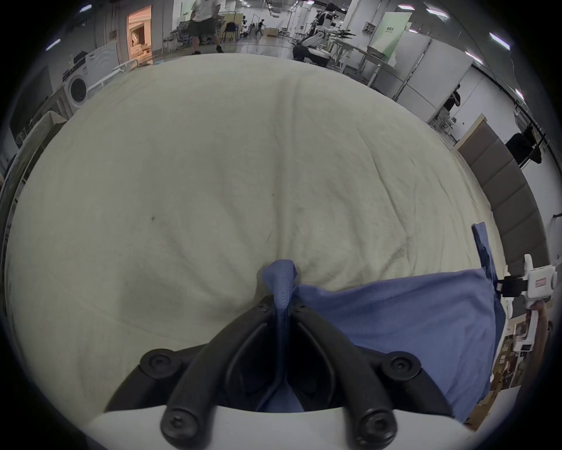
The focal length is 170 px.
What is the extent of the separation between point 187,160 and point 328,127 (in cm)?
17.1

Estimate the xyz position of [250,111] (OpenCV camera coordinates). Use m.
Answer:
(-0.037, -0.139, 0.169)

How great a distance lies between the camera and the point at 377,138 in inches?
8.36

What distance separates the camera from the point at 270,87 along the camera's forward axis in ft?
0.717

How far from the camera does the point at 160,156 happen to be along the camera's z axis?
0.388ft

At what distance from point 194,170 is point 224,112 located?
0.326 ft

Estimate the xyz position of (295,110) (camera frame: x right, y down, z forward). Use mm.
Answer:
(19, -155, 189)

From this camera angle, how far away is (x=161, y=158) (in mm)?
117

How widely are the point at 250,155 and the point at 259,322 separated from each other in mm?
126

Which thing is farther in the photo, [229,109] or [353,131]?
[353,131]

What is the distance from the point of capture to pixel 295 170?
0.456ft

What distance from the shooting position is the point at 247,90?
7.92 inches

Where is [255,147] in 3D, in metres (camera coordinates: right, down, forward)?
(-0.023, -0.072, 0.140)

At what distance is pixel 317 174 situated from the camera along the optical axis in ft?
0.475

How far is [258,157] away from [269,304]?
0.378 ft

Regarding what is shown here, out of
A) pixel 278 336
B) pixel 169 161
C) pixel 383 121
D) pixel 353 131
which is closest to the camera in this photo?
pixel 278 336

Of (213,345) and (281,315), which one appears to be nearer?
(213,345)

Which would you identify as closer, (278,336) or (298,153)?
(278,336)

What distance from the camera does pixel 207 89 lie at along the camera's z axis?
188 mm

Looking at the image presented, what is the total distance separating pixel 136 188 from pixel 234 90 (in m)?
0.208

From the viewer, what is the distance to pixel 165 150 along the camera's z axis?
12.2cm

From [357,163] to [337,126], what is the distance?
0.240 ft

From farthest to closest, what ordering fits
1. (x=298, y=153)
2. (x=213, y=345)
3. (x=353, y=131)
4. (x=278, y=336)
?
(x=353, y=131) → (x=298, y=153) → (x=278, y=336) → (x=213, y=345)
